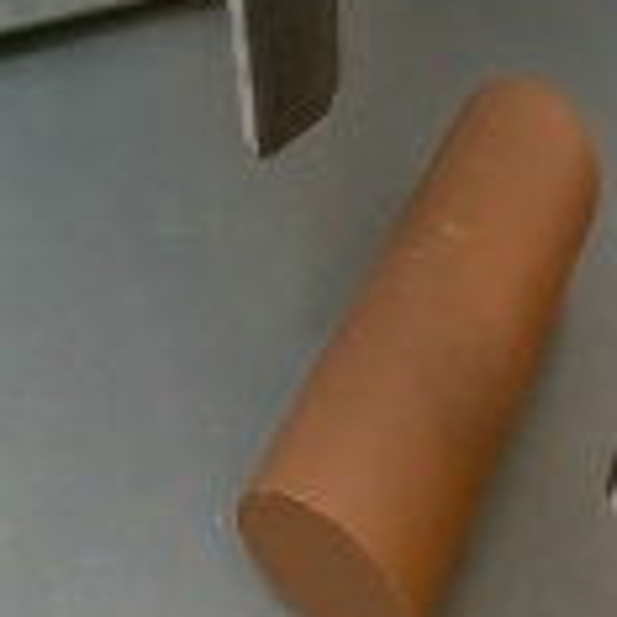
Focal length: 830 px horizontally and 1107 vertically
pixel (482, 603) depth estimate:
17.3 centimeters
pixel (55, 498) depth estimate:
19.5 centimeters
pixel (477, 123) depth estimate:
19.2 centimeters
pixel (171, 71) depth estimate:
27.2 centimeters
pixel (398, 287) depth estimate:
16.7 centimeters
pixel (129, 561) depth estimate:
18.5 centimeters
